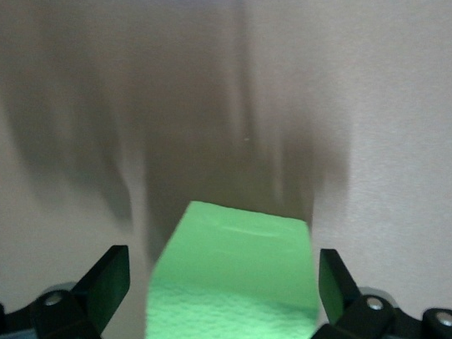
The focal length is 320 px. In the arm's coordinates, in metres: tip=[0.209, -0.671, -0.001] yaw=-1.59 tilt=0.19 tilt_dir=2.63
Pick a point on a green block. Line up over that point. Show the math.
Green block: pixel (234, 274)
Where the gripper would land: (226, 256)
Offset right in the picture ≈ 0.012 m
Offset up in the picture ≈ 0.025 m, after correcting for the viewing angle (in raw pixels, the point is below the landing spot)
Picture right, in the arm's axes = (cos(yaw), sin(yaw)) = (cos(-1.59), sin(-1.59)) = (-0.019, -1.000)
Picture up, in the arm's axes = (-sin(yaw), cos(yaw)) = (1.000, -0.019)
Move = offset right · picture right + offset up · picture up = 0.012 · (-0.019, -1.000) + 0.025 · (1.000, -0.019) = (0.025, -0.012) m
Goal = tip + move = (0.209, -0.671) + (0.025, -0.012) = (0.234, -0.683) m
Length of the move = √(0.025² + (-0.012)²) = 0.028 m
Lined up before the move (within 0.02 m)? 0.028 ≥ 0.02, so no
